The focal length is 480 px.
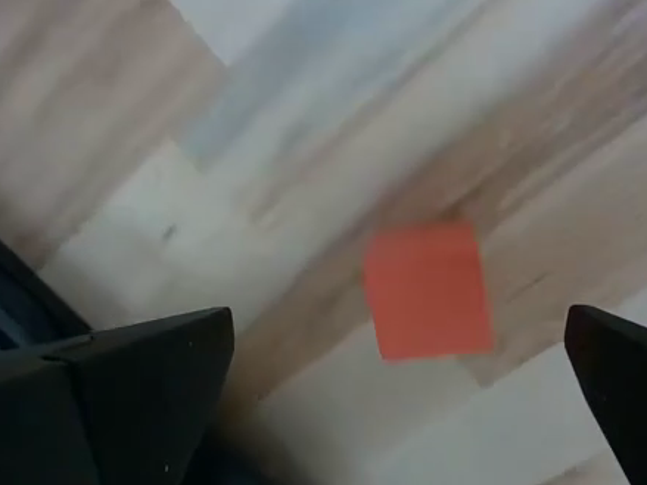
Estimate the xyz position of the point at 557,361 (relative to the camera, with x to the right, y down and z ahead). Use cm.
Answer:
(7.8, 4.0, 15.3)

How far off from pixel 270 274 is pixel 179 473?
0.277 ft

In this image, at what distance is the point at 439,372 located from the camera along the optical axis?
16.2 centimetres

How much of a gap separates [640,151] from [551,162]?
24 millimetres

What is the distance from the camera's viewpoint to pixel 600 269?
0.463 ft

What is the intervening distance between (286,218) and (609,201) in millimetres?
98

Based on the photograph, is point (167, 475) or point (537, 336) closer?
point (167, 475)

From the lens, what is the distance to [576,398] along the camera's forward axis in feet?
0.510

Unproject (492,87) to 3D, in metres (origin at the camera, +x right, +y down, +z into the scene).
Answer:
(0.048, -0.044, 0.132)

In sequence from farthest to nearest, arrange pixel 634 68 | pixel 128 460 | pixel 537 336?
pixel 537 336
pixel 634 68
pixel 128 460

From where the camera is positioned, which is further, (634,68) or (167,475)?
(634,68)

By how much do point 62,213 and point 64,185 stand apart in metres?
0.010

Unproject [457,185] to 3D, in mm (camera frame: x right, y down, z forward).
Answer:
(41, -17, 142)

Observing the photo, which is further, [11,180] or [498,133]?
[11,180]

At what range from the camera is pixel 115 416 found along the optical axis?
0.066 m

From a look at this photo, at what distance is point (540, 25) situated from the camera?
12.5 cm

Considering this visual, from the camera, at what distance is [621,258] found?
5.47 inches

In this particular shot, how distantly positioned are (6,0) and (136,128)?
53mm

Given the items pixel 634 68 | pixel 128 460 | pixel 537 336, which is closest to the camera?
pixel 128 460

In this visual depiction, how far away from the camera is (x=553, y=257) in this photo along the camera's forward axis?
14.3cm

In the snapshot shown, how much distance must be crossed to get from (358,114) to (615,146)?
0.243 ft

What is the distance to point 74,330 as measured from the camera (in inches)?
7.05

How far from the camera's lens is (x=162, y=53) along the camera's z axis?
0.147 metres
